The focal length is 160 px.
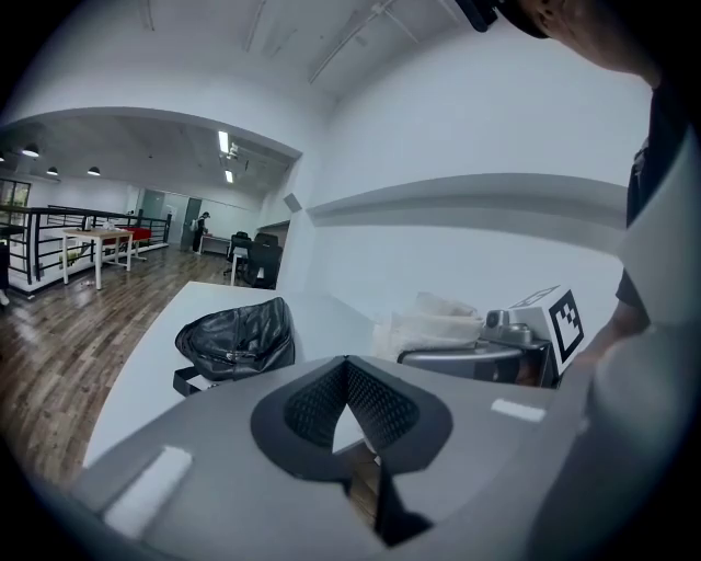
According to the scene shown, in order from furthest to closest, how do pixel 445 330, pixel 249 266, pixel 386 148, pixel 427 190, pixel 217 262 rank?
pixel 217 262, pixel 249 266, pixel 386 148, pixel 427 190, pixel 445 330

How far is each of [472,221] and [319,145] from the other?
1855 millimetres

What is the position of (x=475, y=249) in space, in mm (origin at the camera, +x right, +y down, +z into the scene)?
(536, -118, 581)

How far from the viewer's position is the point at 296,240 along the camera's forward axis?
1.693 m

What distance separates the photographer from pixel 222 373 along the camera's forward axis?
266 millimetres

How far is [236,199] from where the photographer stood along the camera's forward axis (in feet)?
14.609

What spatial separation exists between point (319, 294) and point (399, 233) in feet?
2.390

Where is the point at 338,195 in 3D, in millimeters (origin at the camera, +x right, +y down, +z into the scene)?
(-57, -609, 1153)

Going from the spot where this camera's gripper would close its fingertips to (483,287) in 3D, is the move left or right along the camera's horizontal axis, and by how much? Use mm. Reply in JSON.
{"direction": "right", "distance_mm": 531}

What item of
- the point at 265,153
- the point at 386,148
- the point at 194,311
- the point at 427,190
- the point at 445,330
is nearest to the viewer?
the point at 445,330

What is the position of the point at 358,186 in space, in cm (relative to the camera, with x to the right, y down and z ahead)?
(7.7, -57.9, 97.7)

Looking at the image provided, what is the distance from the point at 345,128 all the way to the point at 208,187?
528.2cm

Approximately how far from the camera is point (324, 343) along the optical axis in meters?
0.596

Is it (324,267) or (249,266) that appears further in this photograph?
(249,266)

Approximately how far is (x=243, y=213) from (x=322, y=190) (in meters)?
4.699

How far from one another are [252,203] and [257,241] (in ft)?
12.269

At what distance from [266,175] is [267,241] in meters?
3.784

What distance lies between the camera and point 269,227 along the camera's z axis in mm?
3574

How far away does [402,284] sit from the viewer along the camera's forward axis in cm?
85.2

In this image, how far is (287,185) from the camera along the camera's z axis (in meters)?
1.800

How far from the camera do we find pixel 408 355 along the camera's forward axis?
12.6 centimetres

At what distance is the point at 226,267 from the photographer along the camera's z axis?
13.033 feet

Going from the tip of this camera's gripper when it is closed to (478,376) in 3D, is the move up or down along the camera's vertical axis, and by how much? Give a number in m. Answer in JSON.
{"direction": "down", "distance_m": 0.025}

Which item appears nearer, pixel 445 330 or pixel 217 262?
pixel 445 330

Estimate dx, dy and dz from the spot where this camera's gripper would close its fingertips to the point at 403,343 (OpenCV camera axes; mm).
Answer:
(41, 3, 22)

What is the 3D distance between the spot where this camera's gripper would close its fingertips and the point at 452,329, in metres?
0.083

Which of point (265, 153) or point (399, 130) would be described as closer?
point (399, 130)
